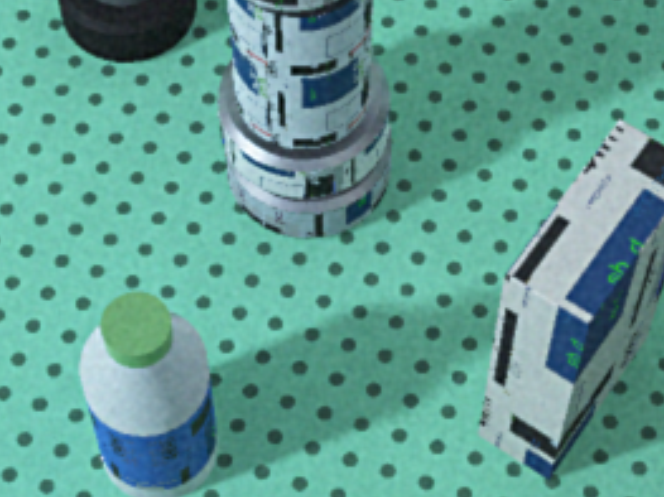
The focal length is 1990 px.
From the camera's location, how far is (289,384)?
38.61 inches

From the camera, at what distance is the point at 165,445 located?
0.893 metres

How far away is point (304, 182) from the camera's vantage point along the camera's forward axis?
3.184 ft

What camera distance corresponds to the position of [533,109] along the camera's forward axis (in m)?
1.054

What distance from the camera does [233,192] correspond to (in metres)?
1.021

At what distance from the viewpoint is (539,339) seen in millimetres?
843

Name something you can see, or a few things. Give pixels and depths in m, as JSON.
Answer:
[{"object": "bottle", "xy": [150, 399], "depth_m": 0.861}]

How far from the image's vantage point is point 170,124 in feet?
3.443

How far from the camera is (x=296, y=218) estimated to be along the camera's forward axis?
99.5 cm
